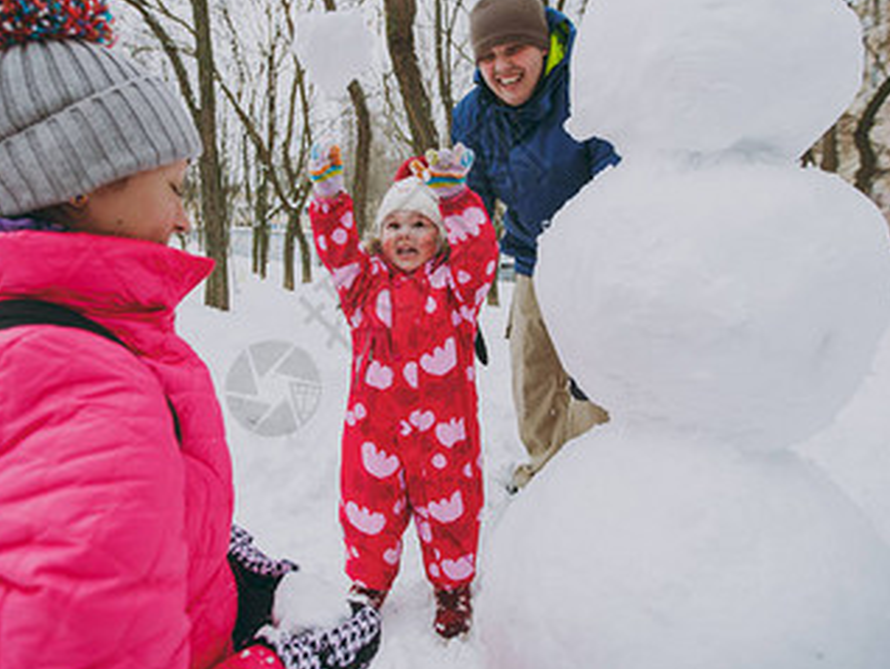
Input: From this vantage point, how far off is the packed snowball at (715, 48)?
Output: It's 79.9 cm away.
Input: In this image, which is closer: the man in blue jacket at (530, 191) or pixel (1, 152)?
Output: Pixel (1, 152) is closer to the camera.
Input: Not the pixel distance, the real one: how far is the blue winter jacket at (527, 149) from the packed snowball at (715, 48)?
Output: Roughly 95.7 cm in a straight line.
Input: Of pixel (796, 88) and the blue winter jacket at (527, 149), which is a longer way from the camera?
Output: Probably the blue winter jacket at (527, 149).
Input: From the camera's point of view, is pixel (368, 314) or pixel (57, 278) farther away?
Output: Looks like pixel (368, 314).
